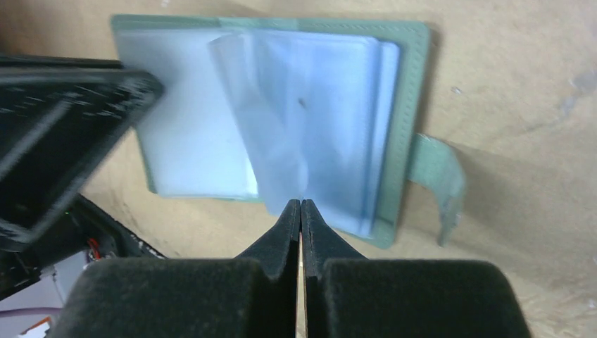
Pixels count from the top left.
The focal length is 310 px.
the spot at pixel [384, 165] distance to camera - 5 in
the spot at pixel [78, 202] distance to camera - 16 in
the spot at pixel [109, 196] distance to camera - 14 in
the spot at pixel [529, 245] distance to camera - 5 in
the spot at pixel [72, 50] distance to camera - 11 in
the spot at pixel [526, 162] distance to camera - 4 in
